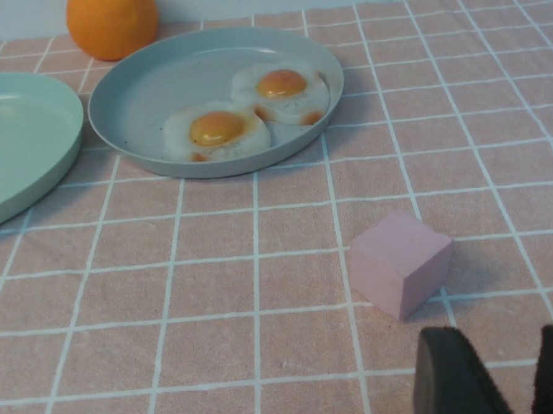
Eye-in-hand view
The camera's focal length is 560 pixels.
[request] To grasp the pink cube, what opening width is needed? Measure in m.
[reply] Roughly 0.049 m.
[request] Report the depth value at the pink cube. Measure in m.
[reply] 0.252 m.
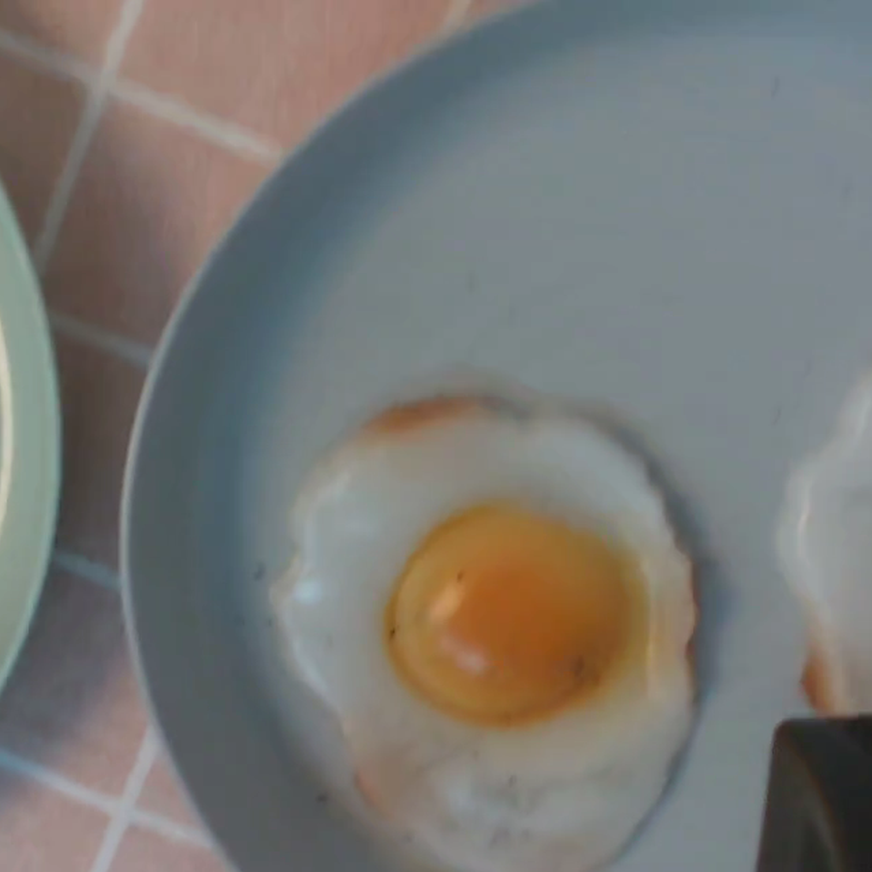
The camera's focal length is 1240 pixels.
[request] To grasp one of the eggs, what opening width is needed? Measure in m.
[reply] Roughly 0.066 m.
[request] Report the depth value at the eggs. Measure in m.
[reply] 0.207 m.
